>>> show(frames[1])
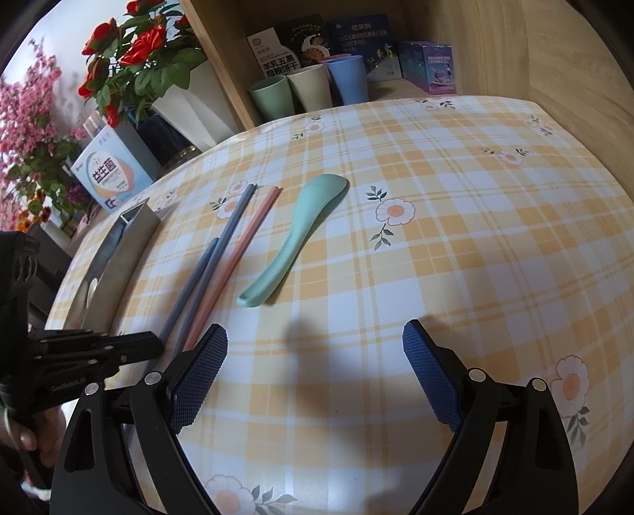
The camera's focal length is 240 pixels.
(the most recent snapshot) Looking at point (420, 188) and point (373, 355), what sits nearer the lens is point (373, 355).
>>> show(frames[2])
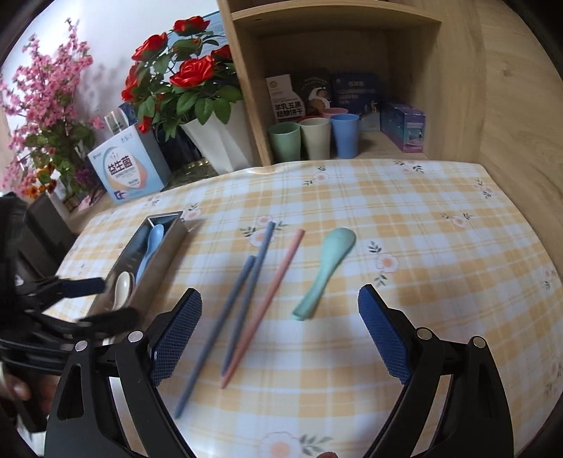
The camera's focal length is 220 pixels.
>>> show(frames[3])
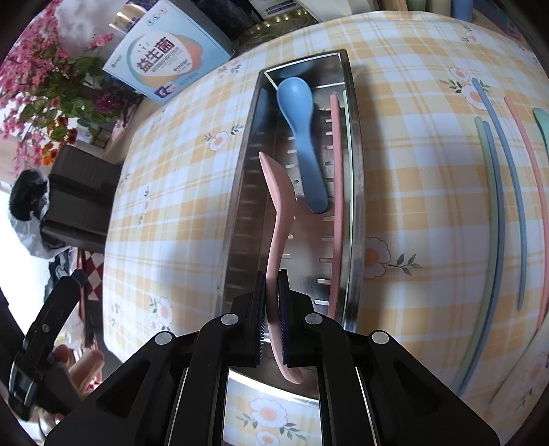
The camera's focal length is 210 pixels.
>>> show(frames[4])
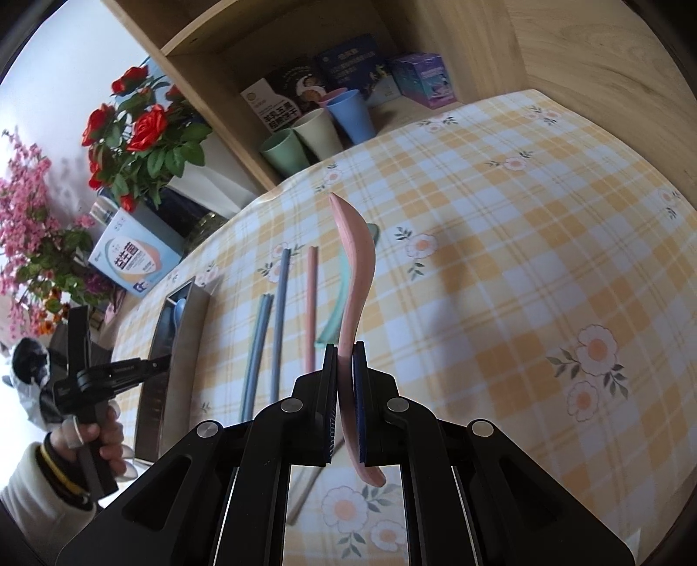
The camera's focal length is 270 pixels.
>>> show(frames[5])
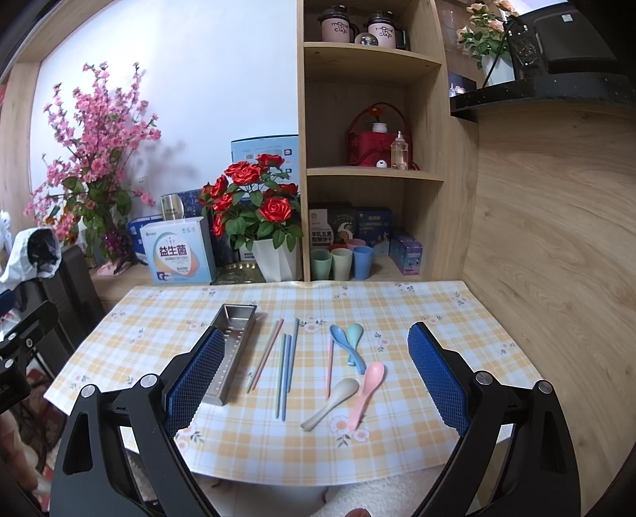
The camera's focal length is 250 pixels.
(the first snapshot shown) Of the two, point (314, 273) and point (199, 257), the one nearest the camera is point (314, 273).
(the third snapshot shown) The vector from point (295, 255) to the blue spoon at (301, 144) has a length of four inches.
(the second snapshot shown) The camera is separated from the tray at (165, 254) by twelve inches.
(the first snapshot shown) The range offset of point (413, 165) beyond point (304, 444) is four inches.
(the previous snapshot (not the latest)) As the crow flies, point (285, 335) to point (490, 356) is seven inches.
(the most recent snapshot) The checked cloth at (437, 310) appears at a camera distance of twenty-four inches.
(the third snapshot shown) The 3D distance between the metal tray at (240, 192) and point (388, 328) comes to six inches.
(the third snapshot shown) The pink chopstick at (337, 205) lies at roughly six inches from the camera.
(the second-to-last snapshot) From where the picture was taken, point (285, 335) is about ten inches away.
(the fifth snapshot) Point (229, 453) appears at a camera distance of eleven inches.
